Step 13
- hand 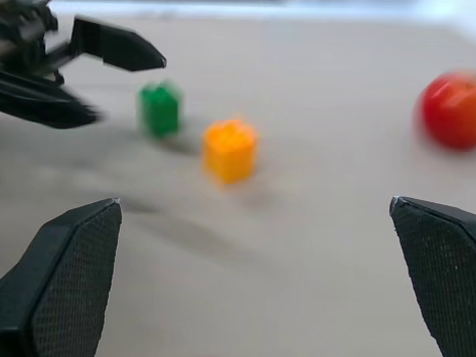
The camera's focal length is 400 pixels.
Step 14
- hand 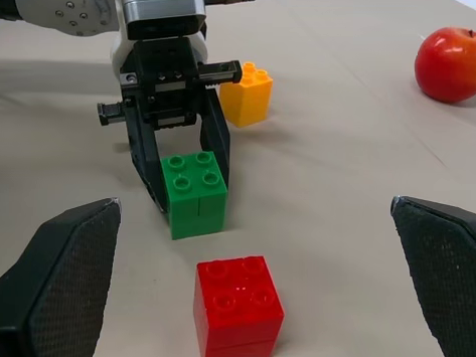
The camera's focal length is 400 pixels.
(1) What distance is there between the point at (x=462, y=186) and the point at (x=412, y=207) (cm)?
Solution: 25.9 cm
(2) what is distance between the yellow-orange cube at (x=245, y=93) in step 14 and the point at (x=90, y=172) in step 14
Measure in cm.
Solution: 13.2 cm
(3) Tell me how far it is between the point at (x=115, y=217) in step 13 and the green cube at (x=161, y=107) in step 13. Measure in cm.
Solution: 27.1 cm
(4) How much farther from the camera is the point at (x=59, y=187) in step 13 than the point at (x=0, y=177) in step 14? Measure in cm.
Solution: 4.9 cm
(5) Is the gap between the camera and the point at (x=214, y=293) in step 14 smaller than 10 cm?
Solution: no
